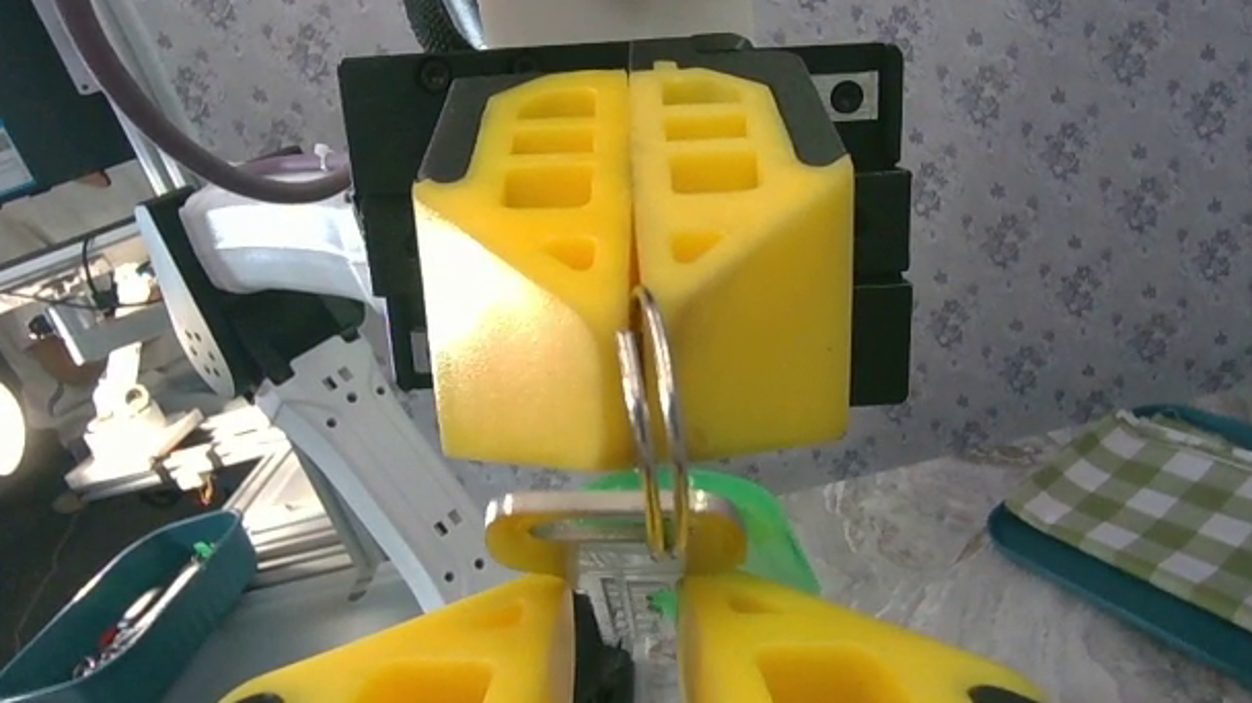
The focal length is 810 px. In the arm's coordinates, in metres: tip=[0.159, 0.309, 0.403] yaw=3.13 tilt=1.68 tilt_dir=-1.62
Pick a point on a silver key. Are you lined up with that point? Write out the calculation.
Silver key: at (613, 531)
Going straight down, the gripper lands at: (624, 605)
Error right in the image ≈ 0.003 m
Error up in the image ≈ -0.007 m, after correcting for the viewing angle (in raw pixels, the point is above the landing spot)
Image right, in the arm's axes = (cos(yaw), sin(yaw)) = (cos(3.13), sin(3.13)) = (-1.000, 0.012)
Image up, in the arm's axes = (-sin(yaw), cos(yaw)) = (-0.012, -1.000)
Move = error right * image right + error up * image up = 0.003 * (-1.000, 0.012) + (-0.007) * (-0.012, -1.000) = (-0.003, 0.007) m
New position = tip + move = (0.159, 0.309) + (-0.003, 0.007) = (0.156, 0.316) m
Length of the move = sqrt((-0.003)^2 + 0.007^2) = 0.008 m
Lined up (within 0.02 m)? 0.008 < 0.02, so yes
